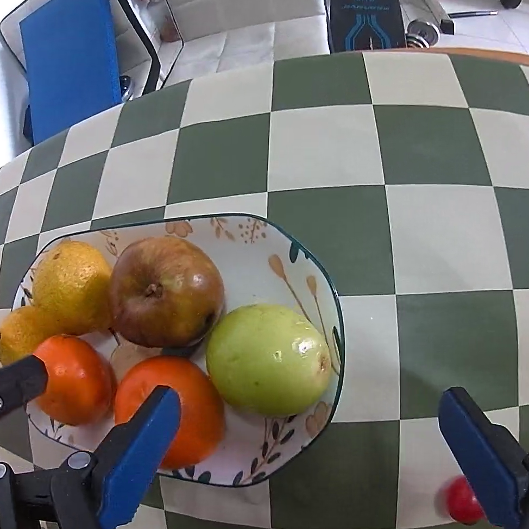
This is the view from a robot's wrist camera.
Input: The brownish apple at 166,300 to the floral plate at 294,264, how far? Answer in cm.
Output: I get 7.2 cm.
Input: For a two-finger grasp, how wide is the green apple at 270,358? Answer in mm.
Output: Somewhere near 60 mm.
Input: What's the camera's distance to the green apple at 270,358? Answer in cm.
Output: Its depth is about 14.1 cm.
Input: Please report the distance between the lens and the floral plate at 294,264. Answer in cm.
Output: Approximately 18.4 cm.
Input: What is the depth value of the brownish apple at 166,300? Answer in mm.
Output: Depth: 148 mm.
